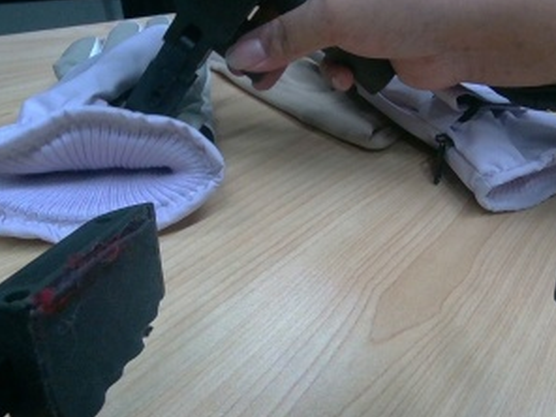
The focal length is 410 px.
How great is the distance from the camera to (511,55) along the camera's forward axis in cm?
17.1

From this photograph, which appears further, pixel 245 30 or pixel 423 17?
pixel 245 30

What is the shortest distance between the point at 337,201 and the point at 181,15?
4.59 inches

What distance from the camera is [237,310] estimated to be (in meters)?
0.16

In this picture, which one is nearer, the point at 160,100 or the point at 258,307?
the point at 258,307

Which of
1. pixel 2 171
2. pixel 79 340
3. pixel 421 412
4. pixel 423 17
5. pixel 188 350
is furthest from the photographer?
pixel 2 171

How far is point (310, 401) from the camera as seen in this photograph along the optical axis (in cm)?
13.1

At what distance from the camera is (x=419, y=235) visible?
19.8cm

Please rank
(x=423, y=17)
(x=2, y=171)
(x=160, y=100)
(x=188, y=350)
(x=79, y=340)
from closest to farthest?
1. (x=79, y=340)
2. (x=188, y=350)
3. (x=423, y=17)
4. (x=2, y=171)
5. (x=160, y=100)

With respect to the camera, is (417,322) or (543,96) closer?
(417,322)

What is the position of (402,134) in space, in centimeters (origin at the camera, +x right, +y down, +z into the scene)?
(9.0, -5.3, 28.6)

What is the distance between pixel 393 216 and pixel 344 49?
0.09 m

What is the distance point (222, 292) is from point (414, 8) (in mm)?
144

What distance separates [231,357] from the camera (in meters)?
0.14

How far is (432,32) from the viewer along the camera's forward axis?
0.564 feet

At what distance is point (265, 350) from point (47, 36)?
44.1cm

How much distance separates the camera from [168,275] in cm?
17.6

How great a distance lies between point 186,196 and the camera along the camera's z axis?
0.660 ft

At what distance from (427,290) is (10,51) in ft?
1.39

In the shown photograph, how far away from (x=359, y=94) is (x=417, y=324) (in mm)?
201

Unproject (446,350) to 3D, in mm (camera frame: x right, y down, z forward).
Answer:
(63, 53, 146)

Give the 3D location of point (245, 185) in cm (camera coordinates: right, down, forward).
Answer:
(-1.8, -1.3, 23.2)

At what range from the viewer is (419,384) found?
13.5cm
